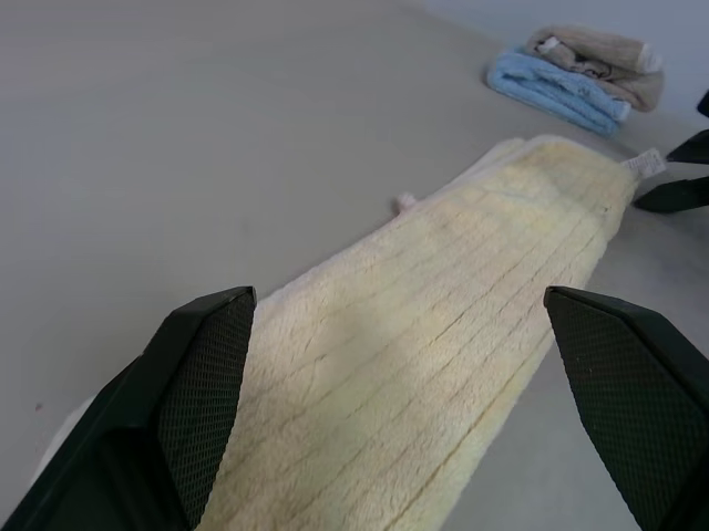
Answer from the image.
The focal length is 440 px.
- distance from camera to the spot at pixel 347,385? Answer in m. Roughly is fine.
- That's 0.18 m.
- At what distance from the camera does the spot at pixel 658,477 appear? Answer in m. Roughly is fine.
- It's roughly 0.07 m from the lens.
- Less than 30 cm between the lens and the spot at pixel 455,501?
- yes
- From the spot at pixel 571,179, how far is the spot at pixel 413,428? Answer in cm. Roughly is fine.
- My estimate is 28 cm.
